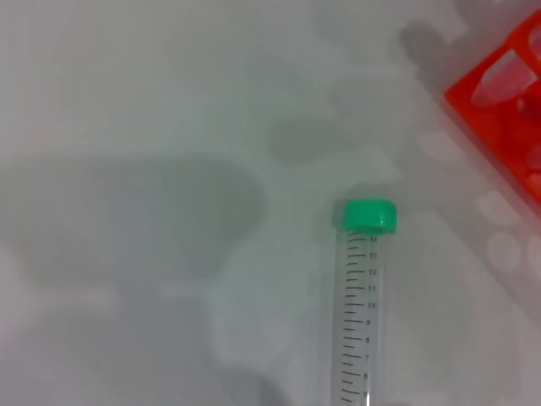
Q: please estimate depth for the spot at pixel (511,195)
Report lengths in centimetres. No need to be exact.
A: 24 cm.
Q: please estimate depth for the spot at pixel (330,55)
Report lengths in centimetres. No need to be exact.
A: 24 cm.
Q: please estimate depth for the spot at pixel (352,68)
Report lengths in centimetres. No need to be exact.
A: 24 cm.
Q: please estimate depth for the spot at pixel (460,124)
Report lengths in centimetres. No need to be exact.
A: 25 cm.
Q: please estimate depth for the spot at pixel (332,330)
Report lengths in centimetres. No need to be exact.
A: 21 cm.
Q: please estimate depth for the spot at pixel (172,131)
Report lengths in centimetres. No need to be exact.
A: 22 cm.
